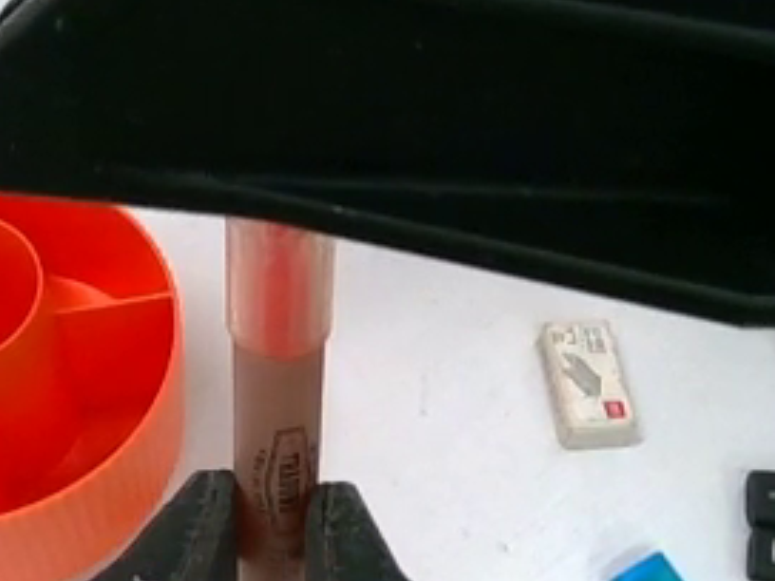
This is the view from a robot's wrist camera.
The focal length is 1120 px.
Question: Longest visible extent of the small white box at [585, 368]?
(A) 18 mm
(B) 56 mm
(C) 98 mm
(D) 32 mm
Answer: (B)

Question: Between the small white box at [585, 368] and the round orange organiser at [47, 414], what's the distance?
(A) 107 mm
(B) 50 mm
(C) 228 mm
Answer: (C)

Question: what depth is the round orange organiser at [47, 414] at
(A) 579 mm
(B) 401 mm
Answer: (B)

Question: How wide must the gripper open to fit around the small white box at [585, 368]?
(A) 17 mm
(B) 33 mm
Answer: (B)

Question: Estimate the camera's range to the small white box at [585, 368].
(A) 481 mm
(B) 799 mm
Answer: (A)

